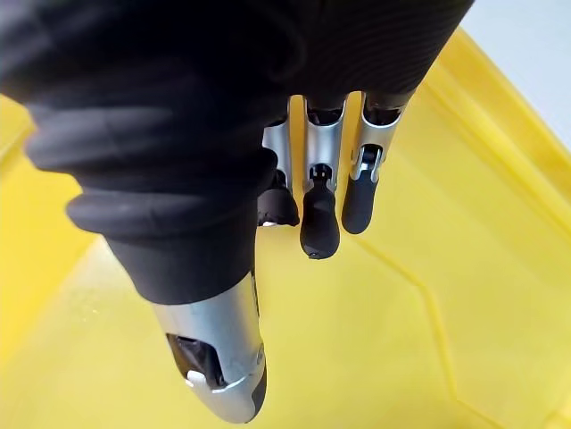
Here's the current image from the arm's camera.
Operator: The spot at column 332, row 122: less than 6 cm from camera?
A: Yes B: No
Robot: B: No
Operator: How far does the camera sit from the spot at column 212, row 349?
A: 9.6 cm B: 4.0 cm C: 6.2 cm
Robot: C: 6.2 cm
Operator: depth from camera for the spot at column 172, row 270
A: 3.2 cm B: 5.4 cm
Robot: B: 5.4 cm
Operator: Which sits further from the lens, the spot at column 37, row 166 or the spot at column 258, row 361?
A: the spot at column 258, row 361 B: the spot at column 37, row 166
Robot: A: the spot at column 258, row 361
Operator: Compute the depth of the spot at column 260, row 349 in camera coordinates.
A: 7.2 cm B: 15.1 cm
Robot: A: 7.2 cm
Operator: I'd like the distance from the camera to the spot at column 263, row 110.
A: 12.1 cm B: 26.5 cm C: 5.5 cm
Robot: C: 5.5 cm
